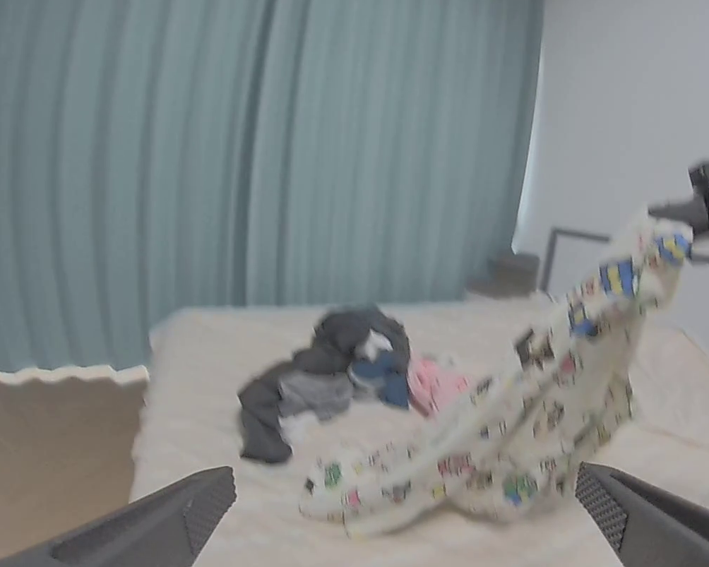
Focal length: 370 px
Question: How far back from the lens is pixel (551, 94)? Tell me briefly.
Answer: It's about 198 cm away.

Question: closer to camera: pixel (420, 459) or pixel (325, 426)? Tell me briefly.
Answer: Pixel (420, 459) is nearer.

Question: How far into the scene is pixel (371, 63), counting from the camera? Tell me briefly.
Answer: Roughly 165 cm from the viewpoint.

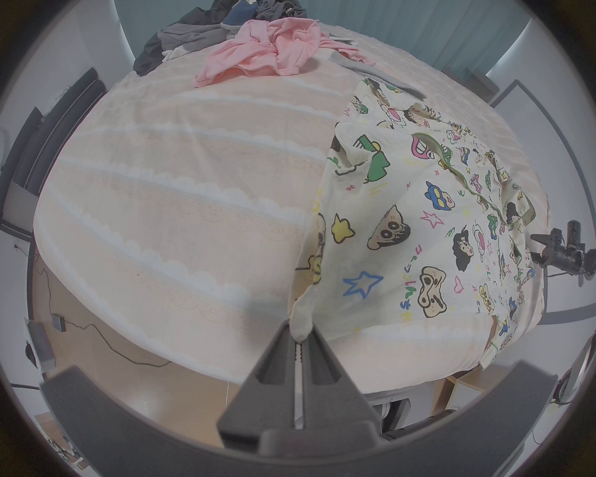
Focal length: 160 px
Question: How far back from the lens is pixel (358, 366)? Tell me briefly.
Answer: It's about 11 cm away.

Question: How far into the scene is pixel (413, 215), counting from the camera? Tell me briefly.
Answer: Roughly 13 cm from the viewpoint.

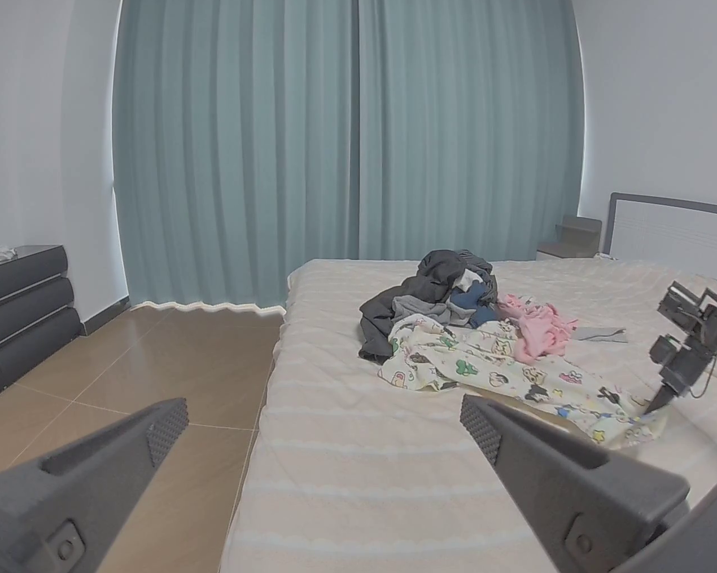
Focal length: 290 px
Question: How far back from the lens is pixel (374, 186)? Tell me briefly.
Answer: It's about 165 cm away.

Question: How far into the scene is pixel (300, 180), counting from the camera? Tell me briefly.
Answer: Roughly 159 cm from the viewpoint.

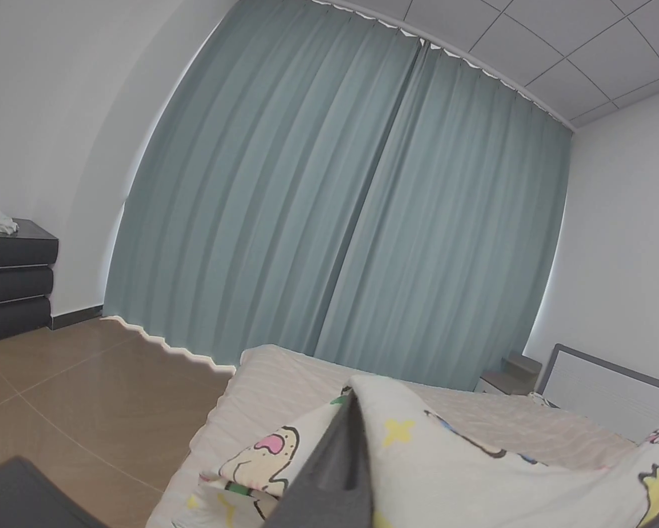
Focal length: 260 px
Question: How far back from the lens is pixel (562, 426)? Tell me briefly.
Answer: It's about 88 cm away.

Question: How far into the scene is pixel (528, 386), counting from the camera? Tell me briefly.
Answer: Roughly 153 cm from the viewpoint.

